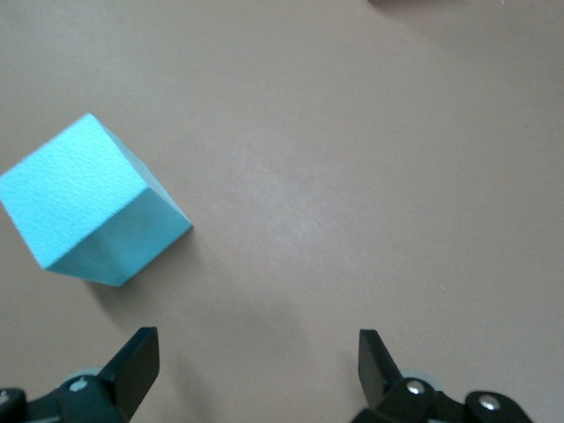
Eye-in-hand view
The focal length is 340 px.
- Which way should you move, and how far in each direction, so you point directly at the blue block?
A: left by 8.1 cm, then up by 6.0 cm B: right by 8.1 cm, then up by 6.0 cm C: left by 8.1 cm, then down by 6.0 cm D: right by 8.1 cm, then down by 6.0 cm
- A
